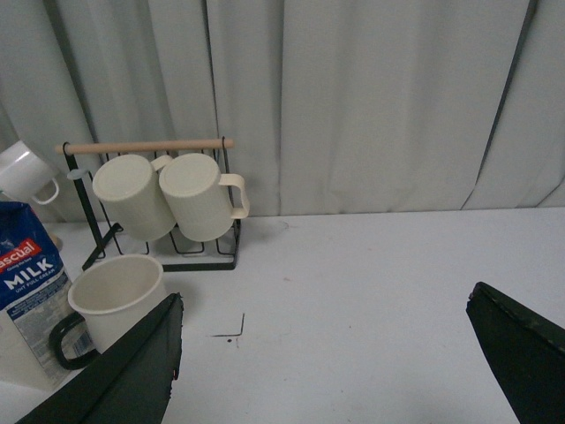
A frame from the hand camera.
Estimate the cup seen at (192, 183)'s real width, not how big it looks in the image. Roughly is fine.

0.10 m

